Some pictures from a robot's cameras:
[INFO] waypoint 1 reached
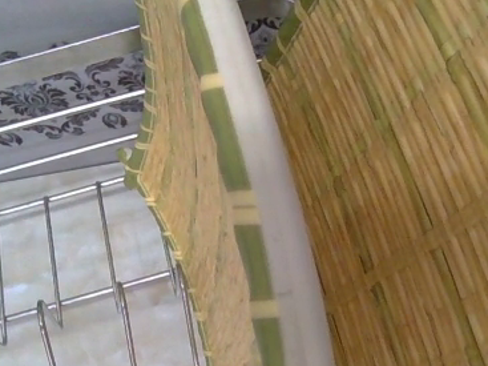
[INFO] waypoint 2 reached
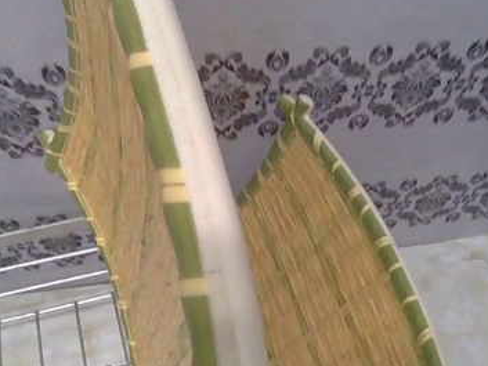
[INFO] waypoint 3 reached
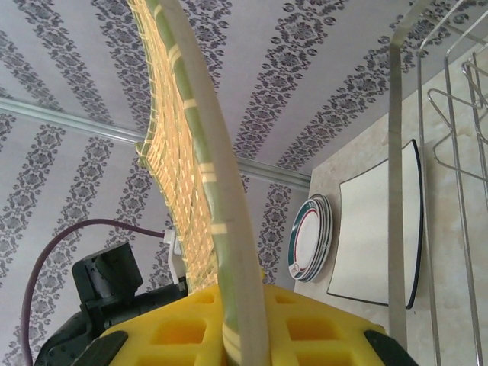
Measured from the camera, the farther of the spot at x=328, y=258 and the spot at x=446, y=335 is the spot at x=328, y=258.
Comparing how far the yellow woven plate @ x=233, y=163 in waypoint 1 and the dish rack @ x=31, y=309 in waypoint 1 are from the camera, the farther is the dish rack.
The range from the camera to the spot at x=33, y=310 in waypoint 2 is 44.1 centimetres.
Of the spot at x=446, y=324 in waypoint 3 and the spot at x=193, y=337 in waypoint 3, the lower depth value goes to the spot at x=193, y=337 in waypoint 3.
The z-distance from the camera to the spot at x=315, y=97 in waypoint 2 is 33.0 centimetres.
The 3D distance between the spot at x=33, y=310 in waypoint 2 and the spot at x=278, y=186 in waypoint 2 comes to 23.6 centimetres.
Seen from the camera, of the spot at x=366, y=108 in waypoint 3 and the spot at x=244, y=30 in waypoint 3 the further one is the spot at x=366, y=108 in waypoint 3.
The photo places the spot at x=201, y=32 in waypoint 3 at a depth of 44.9 centimetres.
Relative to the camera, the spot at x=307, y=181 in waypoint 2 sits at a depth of 33.3 centimetres.
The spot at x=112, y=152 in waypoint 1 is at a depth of 32.5 centimetres.
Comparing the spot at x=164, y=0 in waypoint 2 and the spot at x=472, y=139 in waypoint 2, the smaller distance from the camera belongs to the spot at x=164, y=0 in waypoint 2.
